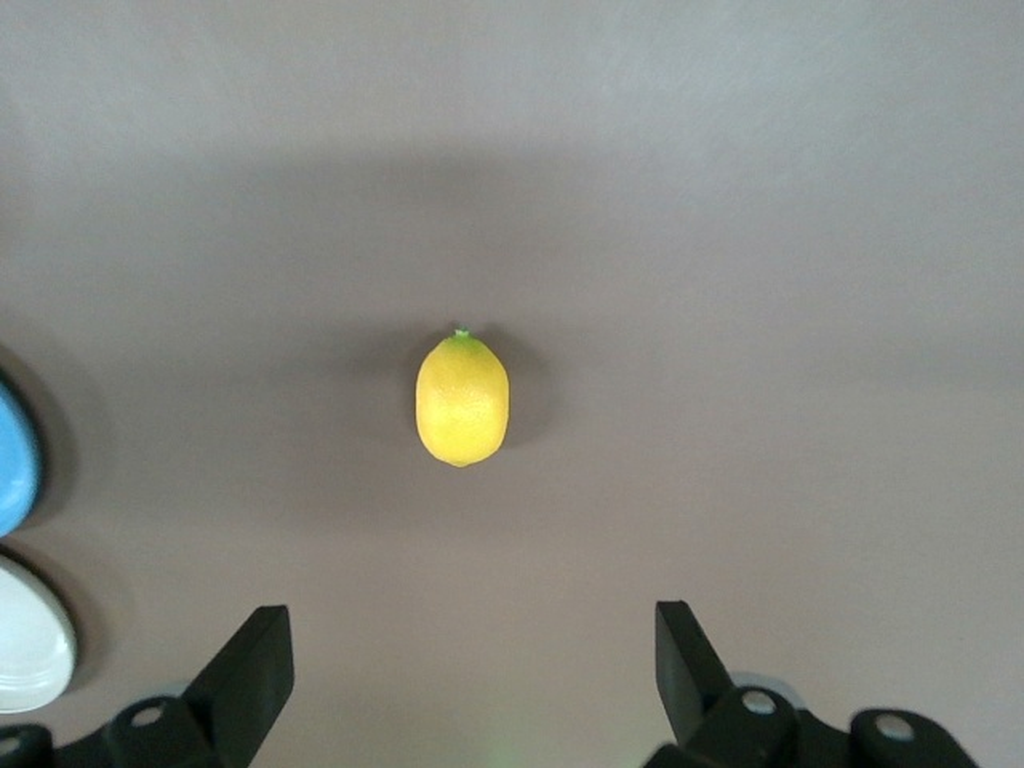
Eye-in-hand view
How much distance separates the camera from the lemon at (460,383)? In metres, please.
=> That's 0.376 metres.
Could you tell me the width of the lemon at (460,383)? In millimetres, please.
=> 57 millimetres or so.
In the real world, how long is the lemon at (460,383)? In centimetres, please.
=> Around 8.9 centimetres, longest side.
